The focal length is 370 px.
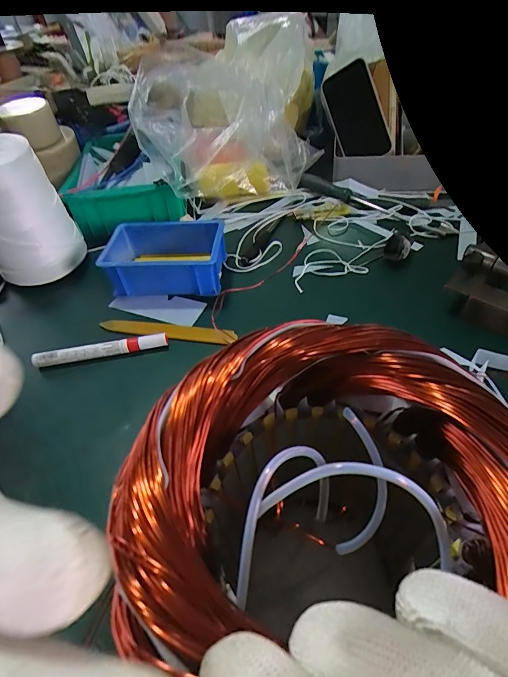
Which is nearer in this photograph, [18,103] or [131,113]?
[131,113]

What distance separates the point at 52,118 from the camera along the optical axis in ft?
2.01

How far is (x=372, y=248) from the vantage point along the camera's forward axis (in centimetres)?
50.9

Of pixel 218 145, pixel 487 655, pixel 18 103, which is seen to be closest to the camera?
pixel 487 655

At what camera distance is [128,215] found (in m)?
0.56

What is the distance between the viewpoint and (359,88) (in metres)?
0.56

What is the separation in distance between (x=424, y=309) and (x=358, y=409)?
30.9 centimetres

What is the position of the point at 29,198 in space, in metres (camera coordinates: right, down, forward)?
(-0.267, -0.166, 0.440)

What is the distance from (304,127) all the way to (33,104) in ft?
1.47

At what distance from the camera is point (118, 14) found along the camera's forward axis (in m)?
1.46

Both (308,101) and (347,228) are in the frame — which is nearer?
(347,228)

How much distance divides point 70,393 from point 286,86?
1.828 feet

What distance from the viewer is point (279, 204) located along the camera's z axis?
60.4 cm

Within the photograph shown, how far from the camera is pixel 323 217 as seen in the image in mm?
569

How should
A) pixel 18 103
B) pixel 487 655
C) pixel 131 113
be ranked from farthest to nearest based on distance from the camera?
pixel 18 103 > pixel 131 113 > pixel 487 655

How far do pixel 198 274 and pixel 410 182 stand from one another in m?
0.39

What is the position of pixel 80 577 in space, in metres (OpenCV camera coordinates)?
(-0.028, 0.039, 0.060)

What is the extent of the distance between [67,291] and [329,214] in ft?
1.31

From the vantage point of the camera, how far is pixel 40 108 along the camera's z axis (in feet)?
1.91

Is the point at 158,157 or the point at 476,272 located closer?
the point at 476,272

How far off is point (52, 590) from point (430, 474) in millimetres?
136

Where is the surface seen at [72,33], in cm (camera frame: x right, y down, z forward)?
(-46.6, -78.2, 95.1)

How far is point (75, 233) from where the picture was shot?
19.95 inches
